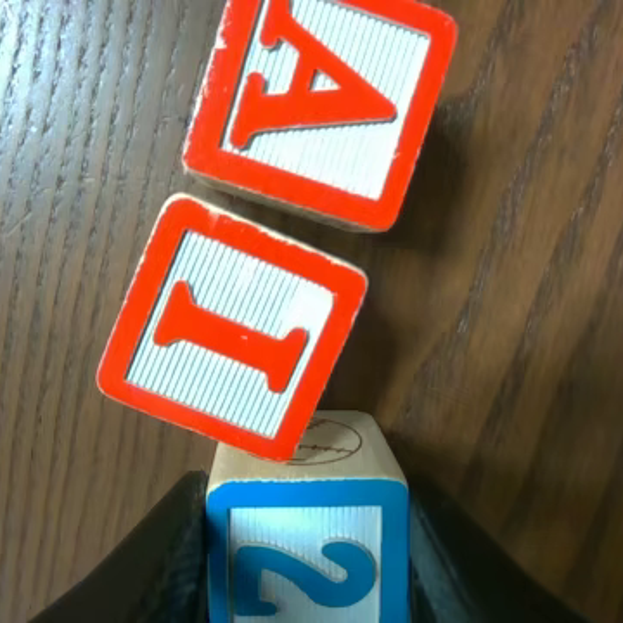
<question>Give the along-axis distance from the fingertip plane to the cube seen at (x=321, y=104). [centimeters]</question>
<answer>0.6</answer>
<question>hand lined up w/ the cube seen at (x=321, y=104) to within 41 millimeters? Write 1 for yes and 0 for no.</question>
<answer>0</answer>
